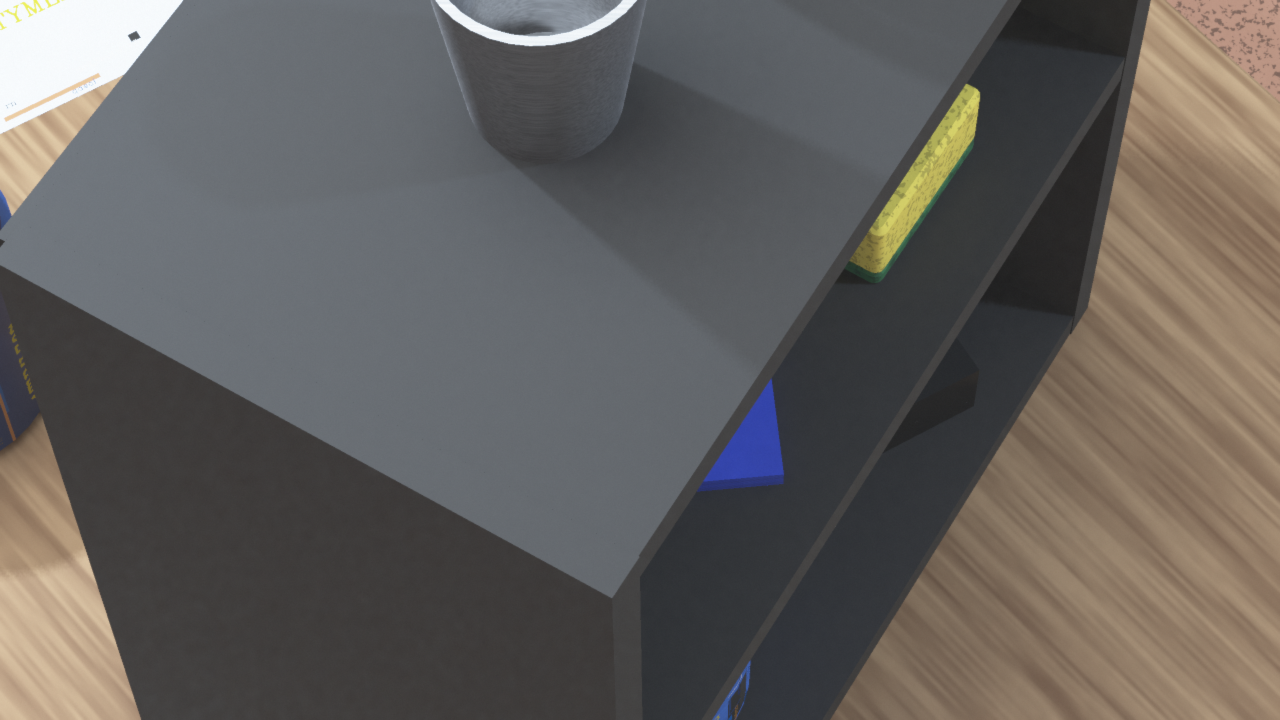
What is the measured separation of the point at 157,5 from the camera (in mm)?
1546

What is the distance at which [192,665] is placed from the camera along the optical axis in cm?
123.9

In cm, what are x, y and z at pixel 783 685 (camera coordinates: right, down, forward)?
(5.4, 12.4, 137.8)

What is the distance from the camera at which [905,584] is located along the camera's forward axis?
4.585ft

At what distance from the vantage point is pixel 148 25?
1541 millimetres

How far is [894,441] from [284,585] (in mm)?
368

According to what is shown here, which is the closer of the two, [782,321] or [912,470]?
[782,321]

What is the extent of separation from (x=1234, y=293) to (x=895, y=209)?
0.986 ft

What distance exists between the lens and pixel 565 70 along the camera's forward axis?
3.258 feet

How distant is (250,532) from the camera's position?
1.10 meters

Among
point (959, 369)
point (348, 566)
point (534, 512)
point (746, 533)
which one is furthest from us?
point (959, 369)

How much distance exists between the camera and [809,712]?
137.2cm

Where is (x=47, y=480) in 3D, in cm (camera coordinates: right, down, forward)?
(-23.5, 4.8, 143.8)

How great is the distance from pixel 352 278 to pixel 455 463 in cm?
6.7

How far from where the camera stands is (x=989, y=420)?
1431 millimetres

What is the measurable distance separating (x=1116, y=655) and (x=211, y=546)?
42.0cm

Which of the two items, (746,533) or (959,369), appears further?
(959,369)

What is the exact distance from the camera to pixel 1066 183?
1377 mm

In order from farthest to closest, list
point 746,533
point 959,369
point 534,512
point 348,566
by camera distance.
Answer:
point 959,369
point 746,533
point 348,566
point 534,512

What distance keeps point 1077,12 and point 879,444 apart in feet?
0.59

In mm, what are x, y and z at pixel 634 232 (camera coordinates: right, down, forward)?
(-2, -36, 1037)

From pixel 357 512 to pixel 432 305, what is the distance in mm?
63

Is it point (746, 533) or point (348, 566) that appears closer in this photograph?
point (348, 566)
